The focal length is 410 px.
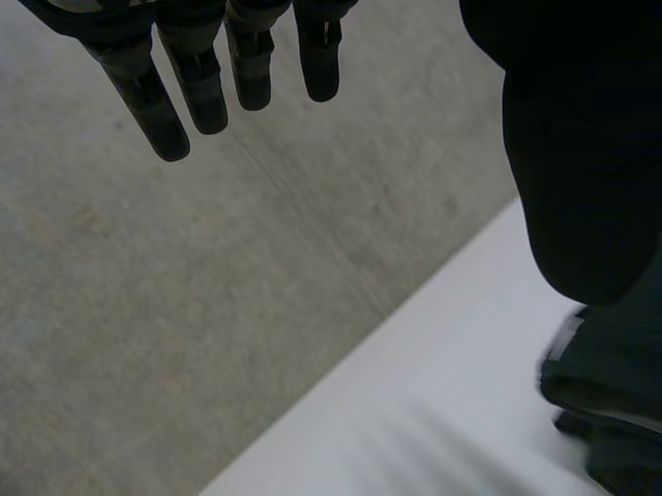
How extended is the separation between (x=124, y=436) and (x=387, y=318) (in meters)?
0.429

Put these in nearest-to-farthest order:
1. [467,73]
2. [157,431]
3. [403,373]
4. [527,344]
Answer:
1. [527,344]
2. [403,373]
3. [157,431]
4. [467,73]

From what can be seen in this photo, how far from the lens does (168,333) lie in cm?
59.1

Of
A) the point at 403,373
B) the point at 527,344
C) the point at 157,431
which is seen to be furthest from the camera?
the point at 157,431

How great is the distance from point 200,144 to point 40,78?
0.736ft

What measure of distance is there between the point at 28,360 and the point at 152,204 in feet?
0.878

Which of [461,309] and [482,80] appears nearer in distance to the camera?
[461,309]

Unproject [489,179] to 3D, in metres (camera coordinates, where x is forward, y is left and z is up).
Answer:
(0.732, -0.285, 0.131)

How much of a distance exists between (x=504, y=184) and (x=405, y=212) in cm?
20.4

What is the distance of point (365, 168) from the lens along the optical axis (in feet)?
2.207

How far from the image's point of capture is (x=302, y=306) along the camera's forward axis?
0.642 metres

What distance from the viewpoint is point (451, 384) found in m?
0.404

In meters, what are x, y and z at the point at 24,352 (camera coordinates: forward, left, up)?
(0.545, 0.417, -0.138)

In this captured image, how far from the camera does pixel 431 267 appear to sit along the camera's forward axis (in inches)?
27.57

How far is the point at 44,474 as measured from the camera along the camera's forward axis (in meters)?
0.549

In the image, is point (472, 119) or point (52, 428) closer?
point (52, 428)

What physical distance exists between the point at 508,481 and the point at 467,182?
21.26 inches

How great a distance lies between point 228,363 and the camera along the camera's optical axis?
2.007 feet

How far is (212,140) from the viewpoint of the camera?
0.611 metres

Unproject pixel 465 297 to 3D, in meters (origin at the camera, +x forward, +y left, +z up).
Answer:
(0.542, -0.179, -0.061)

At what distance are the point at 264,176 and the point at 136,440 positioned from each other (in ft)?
1.412

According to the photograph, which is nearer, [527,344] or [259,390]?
[527,344]

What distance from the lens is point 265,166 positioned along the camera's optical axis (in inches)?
24.84
